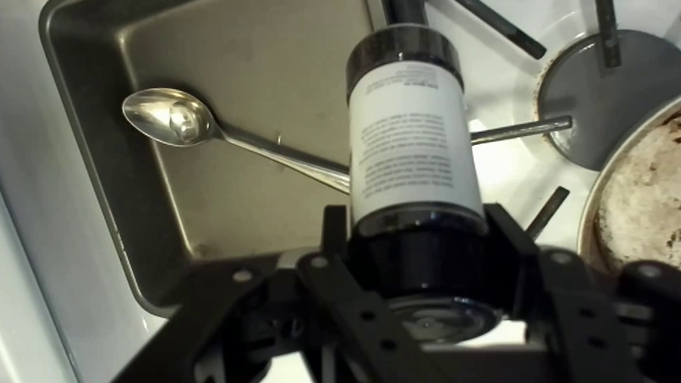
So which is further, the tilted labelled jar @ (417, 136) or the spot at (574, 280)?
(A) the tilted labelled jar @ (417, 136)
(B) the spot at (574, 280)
A
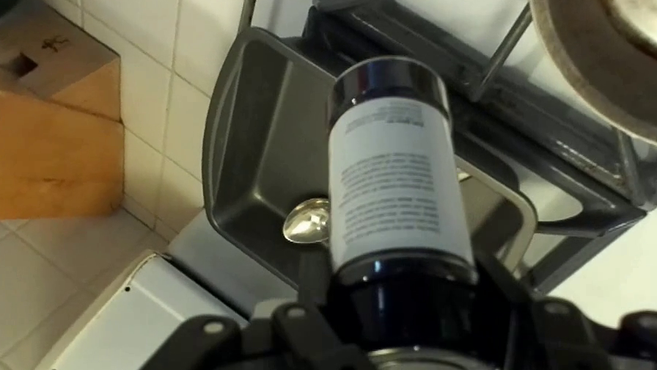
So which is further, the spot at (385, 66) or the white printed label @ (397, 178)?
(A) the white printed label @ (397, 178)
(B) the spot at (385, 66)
B
